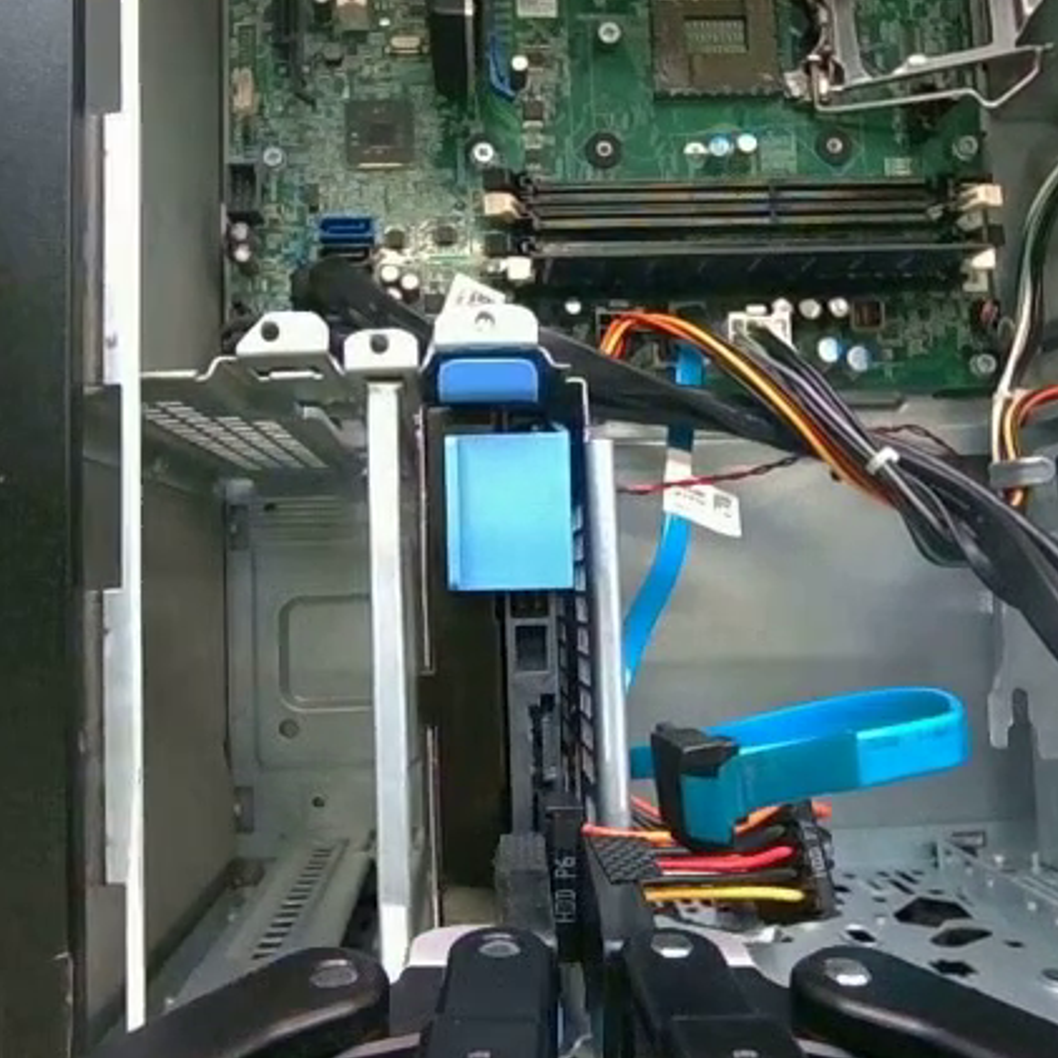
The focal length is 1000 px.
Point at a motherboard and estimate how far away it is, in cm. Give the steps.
Pixel: (551, 96)
Edge pixels: (229, 138), (983, 138)
Size in the image = 983 − 229 = 754 px
Real size ≈ 24.5 cm
Depth = focal length × real size / size in the image = 1000 × 24.5 / 754 = 32.5 cm
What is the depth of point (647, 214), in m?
0.31
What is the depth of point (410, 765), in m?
0.17
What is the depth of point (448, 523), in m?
0.17
